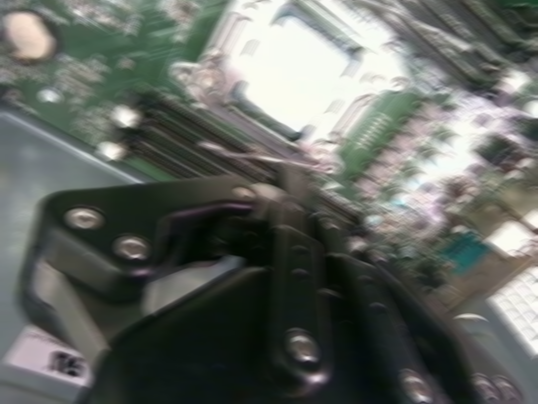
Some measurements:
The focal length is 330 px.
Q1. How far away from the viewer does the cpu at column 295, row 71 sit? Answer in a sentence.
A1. In this image, the depth of the cpu at column 295, row 71 is roughly 16.0 cm.

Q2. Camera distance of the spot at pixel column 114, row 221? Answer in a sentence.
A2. In this image, the depth of the spot at pixel column 114, row 221 is roughly 7.5 cm.

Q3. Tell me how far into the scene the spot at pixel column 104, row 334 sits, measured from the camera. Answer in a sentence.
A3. The range from the camera to the spot at pixel column 104, row 334 is 6.3 cm.

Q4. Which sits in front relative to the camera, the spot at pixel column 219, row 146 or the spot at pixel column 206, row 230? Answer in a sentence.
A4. Between the spot at pixel column 219, row 146 and the spot at pixel column 206, row 230, the lens is nearest to the spot at pixel column 206, row 230.

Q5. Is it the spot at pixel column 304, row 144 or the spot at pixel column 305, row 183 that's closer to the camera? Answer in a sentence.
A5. Weighing the spot at pixel column 304, row 144 against the spot at pixel column 305, row 183 for camera distance, the nearer is the spot at pixel column 305, row 183.

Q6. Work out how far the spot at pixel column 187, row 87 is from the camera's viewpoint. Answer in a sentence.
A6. The depth at the spot at pixel column 187, row 87 is 16.9 cm.

